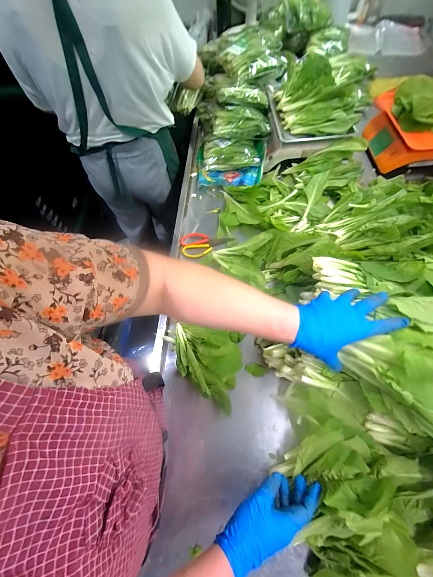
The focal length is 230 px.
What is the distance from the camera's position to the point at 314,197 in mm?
690

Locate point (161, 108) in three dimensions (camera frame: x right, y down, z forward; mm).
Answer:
(-151, -495, 641)

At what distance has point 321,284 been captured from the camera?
1.562 ft

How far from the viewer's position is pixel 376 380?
0.36m

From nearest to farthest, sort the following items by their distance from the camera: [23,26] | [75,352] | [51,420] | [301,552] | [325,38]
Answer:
[51,420]
[75,352]
[301,552]
[23,26]
[325,38]

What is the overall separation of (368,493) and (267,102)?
109.4 centimetres

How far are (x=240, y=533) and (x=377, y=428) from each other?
28.9 cm

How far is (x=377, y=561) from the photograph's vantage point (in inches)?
12.46

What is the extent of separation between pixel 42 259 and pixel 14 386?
0.10m

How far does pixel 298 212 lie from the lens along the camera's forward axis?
27.77 inches

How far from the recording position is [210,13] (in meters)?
1.30

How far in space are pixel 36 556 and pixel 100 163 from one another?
0.89m

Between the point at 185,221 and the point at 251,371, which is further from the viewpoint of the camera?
the point at 185,221

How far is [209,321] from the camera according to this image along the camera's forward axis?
338mm

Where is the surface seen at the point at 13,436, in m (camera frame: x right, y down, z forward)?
(-0.136, 0.099, 0.157)

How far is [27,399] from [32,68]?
0.75m

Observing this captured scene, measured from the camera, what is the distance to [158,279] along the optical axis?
0.30 m

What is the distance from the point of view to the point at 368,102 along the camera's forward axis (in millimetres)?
927

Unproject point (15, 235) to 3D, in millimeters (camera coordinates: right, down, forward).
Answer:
(-164, -43, 191)

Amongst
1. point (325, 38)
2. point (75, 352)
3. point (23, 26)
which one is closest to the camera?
point (75, 352)

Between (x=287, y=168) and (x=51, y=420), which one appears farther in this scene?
(x=287, y=168)

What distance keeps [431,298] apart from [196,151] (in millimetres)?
871

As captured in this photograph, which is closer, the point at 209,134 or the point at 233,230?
the point at 233,230
